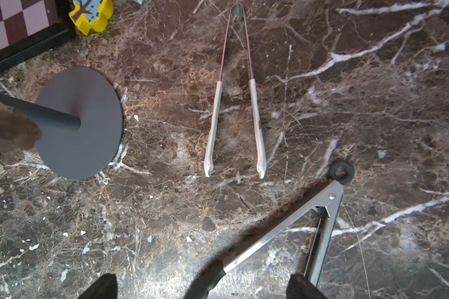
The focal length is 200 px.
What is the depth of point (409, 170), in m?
0.199
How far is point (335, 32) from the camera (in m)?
0.210
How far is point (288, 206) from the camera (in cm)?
22.2
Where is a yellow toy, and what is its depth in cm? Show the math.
Pixel: (90, 16)
Opposite edges: (70, 12), (112, 12)
Size in pixels = 112 - 70 = 42 px
Physical size ~ 5.4 cm
Distance from the camera = focal length * physical size / size in pixels = 200 * 5.4 / 42 = 25.7 cm
